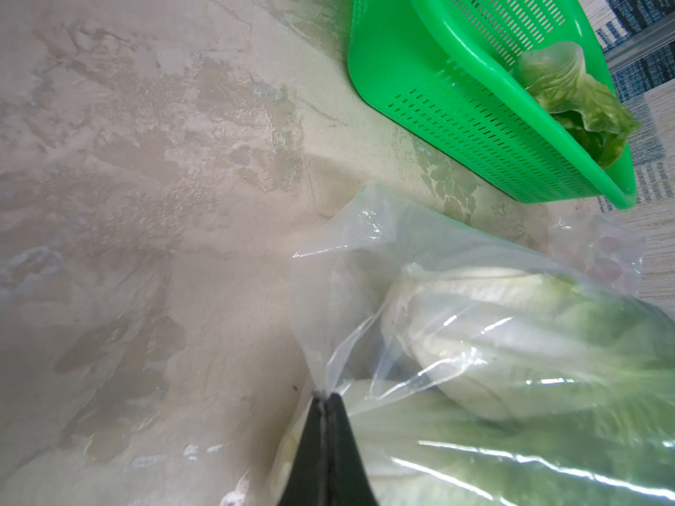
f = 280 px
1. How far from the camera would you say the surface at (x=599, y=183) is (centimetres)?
Approximately 26.0 cm.
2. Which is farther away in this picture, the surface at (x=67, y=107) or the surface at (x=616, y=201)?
The surface at (x=616, y=201).
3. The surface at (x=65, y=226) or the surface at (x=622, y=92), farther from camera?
The surface at (x=622, y=92).
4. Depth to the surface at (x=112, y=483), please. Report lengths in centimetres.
Approximately 11.5 cm.
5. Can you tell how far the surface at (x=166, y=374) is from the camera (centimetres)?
Approximately 13.1 cm.
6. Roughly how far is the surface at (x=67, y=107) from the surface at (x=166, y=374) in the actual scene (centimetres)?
Approximately 12.7 cm.
